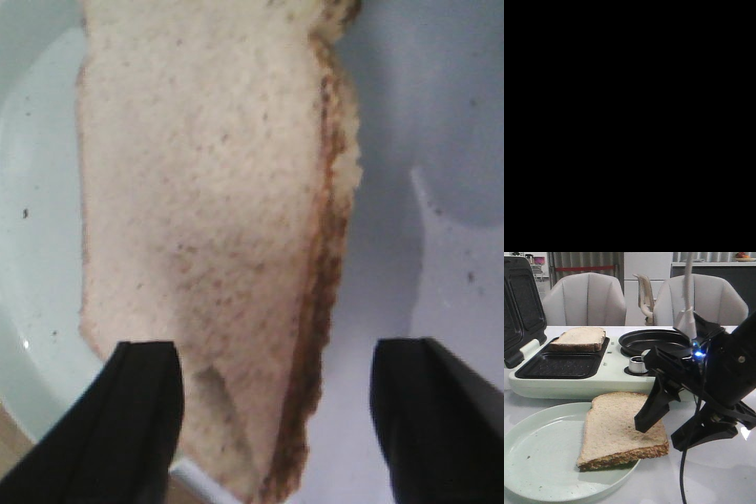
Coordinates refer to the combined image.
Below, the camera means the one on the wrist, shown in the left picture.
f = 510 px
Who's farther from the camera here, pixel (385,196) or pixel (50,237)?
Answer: pixel (50,237)
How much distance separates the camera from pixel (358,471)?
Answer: 5.5 inches
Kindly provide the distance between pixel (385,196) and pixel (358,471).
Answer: 2.9 inches
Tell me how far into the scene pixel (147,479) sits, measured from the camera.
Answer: 3.2 inches
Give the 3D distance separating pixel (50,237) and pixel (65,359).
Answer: 2.0 inches
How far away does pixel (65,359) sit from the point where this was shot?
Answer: 8.5 inches
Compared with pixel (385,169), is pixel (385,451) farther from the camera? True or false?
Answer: false
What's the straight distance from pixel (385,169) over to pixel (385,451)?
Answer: 2.7 inches
